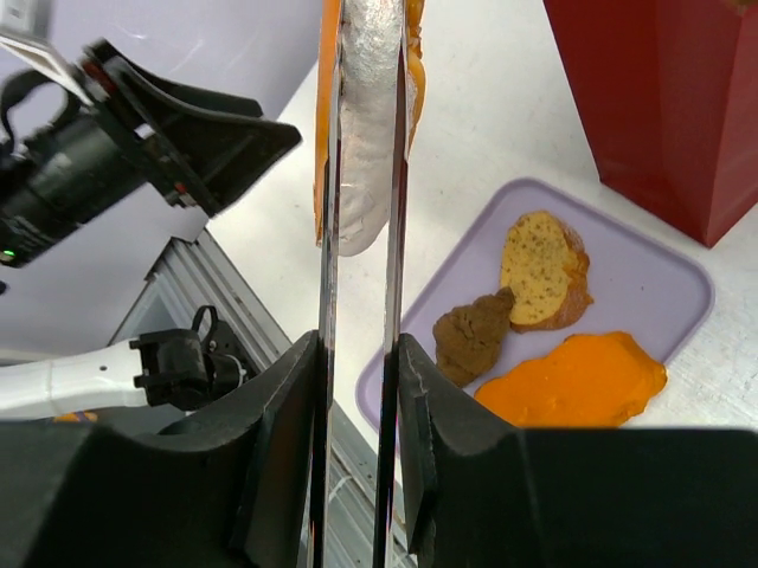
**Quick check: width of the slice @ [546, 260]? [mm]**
Just about 77 millimeters.

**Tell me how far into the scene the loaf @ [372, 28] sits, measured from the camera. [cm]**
Roughly 14.2 centimeters.

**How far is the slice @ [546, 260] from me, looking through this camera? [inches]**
Roughly 16.7 inches.

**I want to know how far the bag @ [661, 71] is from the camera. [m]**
Roughly 0.233 meters.

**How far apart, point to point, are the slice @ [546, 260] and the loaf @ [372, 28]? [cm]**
Just about 32.6 centimeters.

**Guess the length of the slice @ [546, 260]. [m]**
0.113 meters end to end.

